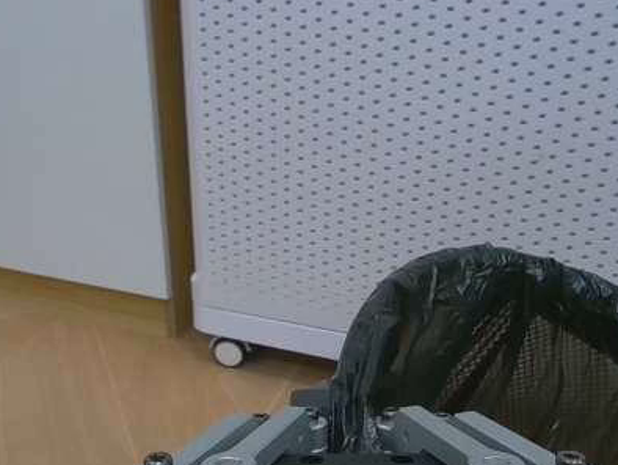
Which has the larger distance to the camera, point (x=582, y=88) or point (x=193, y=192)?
point (x=193, y=192)
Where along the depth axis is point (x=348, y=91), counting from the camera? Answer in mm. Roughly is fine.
roughly 679 mm
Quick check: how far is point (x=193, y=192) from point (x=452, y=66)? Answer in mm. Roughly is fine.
roughly 353 mm
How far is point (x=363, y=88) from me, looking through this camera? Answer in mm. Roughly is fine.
roughly 673 mm
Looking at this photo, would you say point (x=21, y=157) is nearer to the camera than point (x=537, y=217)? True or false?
false
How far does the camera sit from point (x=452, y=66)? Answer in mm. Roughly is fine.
roughly 636 mm
